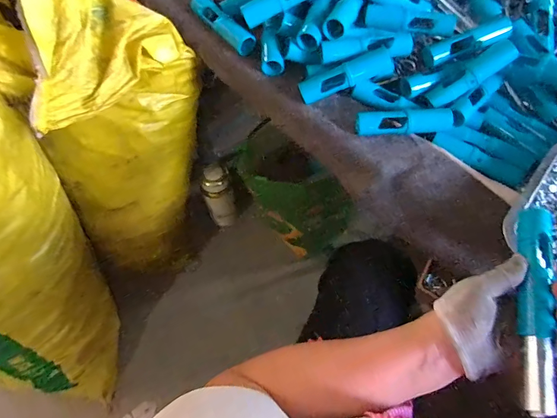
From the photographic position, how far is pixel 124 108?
1.926ft

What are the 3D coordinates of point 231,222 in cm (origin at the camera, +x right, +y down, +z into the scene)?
(-12.3, 3.5, 100.7)

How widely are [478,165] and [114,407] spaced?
2.998ft

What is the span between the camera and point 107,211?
2.600 ft

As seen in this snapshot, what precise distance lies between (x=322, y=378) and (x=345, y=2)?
18.13 inches

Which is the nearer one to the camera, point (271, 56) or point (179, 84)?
point (271, 56)

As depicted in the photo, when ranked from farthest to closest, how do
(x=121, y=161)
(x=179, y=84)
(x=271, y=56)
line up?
(x=121, y=161)
(x=179, y=84)
(x=271, y=56)

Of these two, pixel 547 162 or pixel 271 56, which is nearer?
pixel 547 162

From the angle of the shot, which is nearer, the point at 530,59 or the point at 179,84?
the point at 530,59

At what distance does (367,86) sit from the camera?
1.581ft

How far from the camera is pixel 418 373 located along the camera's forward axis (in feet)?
1.082

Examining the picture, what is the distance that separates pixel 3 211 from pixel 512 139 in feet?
2.222

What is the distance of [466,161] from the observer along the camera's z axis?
1.514ft

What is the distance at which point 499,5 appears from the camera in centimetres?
49.1

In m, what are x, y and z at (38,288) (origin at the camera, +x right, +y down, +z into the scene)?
(-0.384, 0.126, 0.635)

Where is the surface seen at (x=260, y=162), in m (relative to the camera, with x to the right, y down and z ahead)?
(-0.039, -0.107, 0.844)

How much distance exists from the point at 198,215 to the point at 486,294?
2.555 ft

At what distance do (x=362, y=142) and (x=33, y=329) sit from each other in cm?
63.2

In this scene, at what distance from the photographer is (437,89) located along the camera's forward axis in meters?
0.476

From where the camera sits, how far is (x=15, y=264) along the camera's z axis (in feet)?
1.872

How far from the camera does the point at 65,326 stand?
28.76 inches

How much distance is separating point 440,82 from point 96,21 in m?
0.474

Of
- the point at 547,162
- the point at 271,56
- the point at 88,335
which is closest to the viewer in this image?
the point at 547,162
